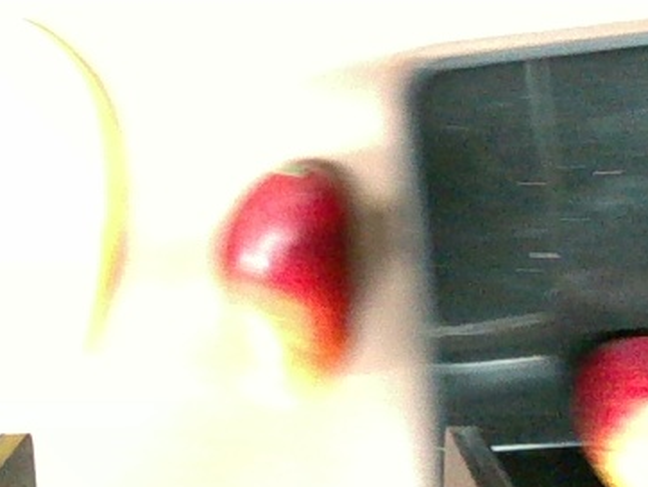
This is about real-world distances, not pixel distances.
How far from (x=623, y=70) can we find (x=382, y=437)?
0.224 meters

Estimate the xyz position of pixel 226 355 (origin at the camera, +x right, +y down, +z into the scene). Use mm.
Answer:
(-52, 59, 373)

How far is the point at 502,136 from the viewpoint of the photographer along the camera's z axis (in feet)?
1.049

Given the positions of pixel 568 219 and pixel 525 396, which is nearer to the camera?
pixel 568 219

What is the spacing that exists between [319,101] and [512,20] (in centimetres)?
9.2

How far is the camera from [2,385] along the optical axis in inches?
15.23

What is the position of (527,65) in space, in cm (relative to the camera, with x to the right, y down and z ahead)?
(9.0, -7.9, 30.7)

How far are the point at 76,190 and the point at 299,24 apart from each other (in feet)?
0.453

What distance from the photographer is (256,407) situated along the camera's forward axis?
0.385 metres

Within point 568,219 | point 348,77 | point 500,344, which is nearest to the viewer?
point 348,77

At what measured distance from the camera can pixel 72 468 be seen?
0.407 meters

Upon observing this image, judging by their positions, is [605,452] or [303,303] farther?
[605,452]

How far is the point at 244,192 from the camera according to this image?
1.103 ft

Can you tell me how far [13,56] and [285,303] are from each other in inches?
6.80

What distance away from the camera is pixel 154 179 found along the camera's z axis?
1.098ft

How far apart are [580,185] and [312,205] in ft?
0.428

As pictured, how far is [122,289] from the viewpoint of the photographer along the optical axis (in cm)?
35.9

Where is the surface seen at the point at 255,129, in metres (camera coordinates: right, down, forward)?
(-0.033, -0.054, 0.324)

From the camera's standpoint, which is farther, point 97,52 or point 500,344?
point 500,344

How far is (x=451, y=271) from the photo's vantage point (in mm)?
348

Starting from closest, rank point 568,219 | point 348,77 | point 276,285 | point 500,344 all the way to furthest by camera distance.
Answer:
point 276,285 < point 348,77 < point 568,219 < point 500,344

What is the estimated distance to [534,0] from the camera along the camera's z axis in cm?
29.7

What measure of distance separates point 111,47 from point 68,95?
0.106ft
